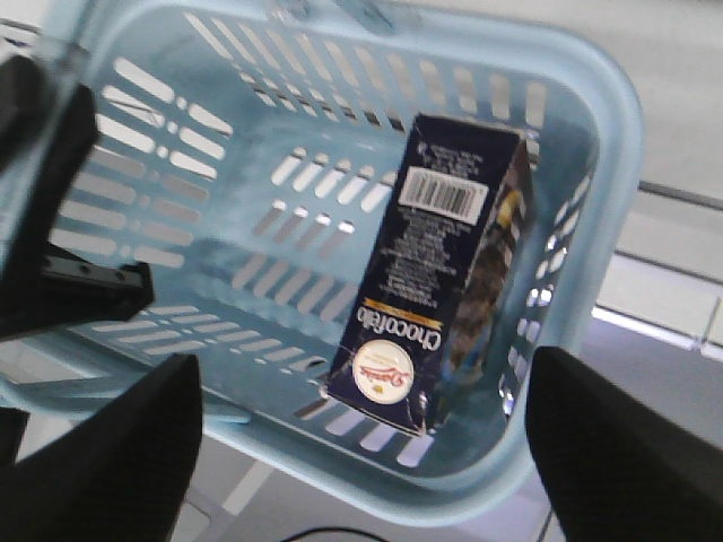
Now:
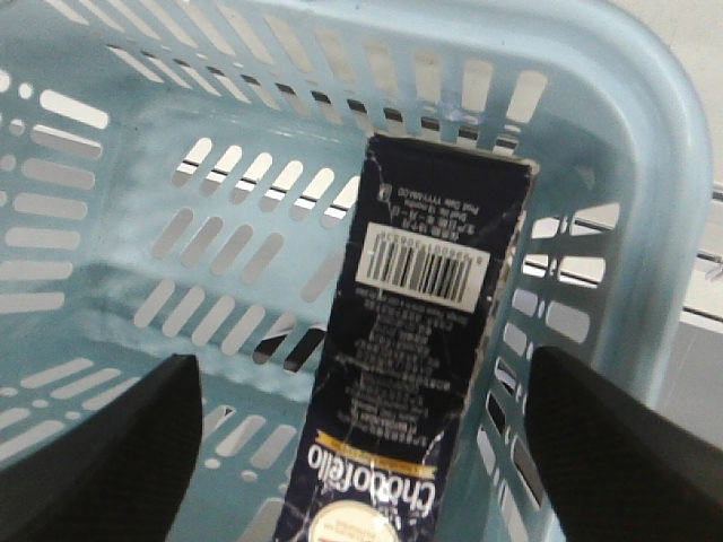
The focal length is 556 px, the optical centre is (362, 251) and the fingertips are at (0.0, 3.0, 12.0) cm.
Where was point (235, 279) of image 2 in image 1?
[313, 255]
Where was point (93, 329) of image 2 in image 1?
[201, 287]
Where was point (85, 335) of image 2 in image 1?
[194, 291]
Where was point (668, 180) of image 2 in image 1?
[614, 154]
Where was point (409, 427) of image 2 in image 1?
[426, 294]
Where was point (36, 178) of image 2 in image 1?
[178, 166]
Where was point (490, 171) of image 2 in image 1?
[494, 136]
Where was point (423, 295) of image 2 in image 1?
[442, 211]
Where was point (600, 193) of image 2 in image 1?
[581, 175]
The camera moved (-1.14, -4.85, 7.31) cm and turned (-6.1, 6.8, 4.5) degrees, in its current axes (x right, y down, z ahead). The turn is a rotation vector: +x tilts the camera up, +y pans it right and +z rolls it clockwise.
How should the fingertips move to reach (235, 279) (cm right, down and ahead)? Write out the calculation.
Same point in image 1: (313, 255)
Lens distortion: small
With the camera's turn undone = (313, 255) rotated by (6.1, -6.8, -4.5) degrees = (243, 202)
Shift in y = 202 - 279 = -77 px
Pixels from centre = 202 - 251 = -49 px
Depth = (focal length * move down - pixels from centre * move ahead) / shift = (556 * (-4.85) - (-49) * 7.31) / (-77) = (-2696.6 - (-358.19)) / (-77) = -2338.41 / (-77) = 30.4 cm
Right of the camera = (x - centre x) * depth / focal length = (235 - 362) * 30.4 / 556 = -6.9 cm
Down from the camera = (y - centre y) * depth / focal length = (279 - 251) * 30.4 / 556 = 1.5 cm
From the fingertips = (right, down, depth) - fingertips = (-6.9, 1.5, 30.4) - (0.0, 3.0, 12.0) = (-6.9, -1.5, 18.4) cm
Between the fingers? no
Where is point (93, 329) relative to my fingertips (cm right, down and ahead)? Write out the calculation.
Same point in image 1: (201, 287)
Lens distortion: small
With the camera's turn undone = (201, 287) rotated by (6.1, -6.8, -4.5) degrees = (128, 244)
Shift in y = 244 - 329 = -85 px
Pixels from centre = 244 - 251 = -7 px
Depth = (focal length * move down - pixels from centre * move ahead) / shift = (556 * (-4.85) - (-7) * 7.31) / (-85) = (-2696.6 - (-51.17)) / (-85) = -2645.43 / (-85) = 31.1 cm
Right of the camera = (x - centre x) * depth / focal length = (93 - 362) * 31.1 / 556 = -15.0 cm
Down from the camera = (y - centre y) * depth / focal length = (329 - 251) * 31.1 / 556 = 4.4 cm
From the fingertips = (right, down, depth) - fingertips = (-15.0, 4.4, 31.1) - (0.0, 3.0, 12.0) = (-15.0, 1.4, 19.1) cm
Between the fingers? no
